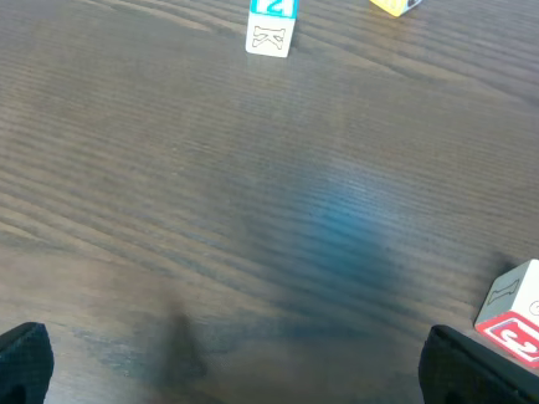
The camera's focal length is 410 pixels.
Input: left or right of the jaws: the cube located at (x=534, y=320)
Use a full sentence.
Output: The cube located at (x=534, y=320) is positioned to the gripper's right.
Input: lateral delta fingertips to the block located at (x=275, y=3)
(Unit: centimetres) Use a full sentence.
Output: Compared with the fingertips, the block located at (x=275, y=3) sits off to the side by 2.7 centimetres right.
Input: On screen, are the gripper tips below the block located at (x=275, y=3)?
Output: Yes.
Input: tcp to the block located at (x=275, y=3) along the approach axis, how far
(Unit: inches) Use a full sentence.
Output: The approach depth from the fingertips to the block located at (x=275, y=3) is about 8.5 inches.
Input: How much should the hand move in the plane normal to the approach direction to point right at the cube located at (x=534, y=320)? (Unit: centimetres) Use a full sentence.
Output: The alignment correction needed for the cube located at (x=534, y=320) in the gripper's frame is 12.3 centimetres right and 4.2 centimetres down.
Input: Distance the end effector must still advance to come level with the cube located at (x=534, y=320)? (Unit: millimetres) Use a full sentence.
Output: The along-axis distance from the fingertips to the cube located at (x=534, y=320) works out to 55 millimetres.
